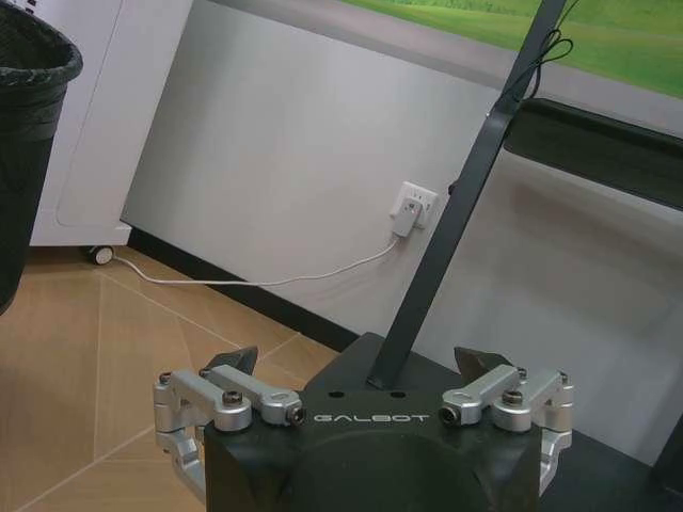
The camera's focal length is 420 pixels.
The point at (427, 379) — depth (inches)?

31.6 inches

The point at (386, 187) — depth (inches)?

38.3 inches

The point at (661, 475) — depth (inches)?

29.2 inches

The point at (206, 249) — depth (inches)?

43.5 inches

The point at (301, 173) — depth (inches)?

40.3 inches

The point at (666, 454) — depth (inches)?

29.2 inches

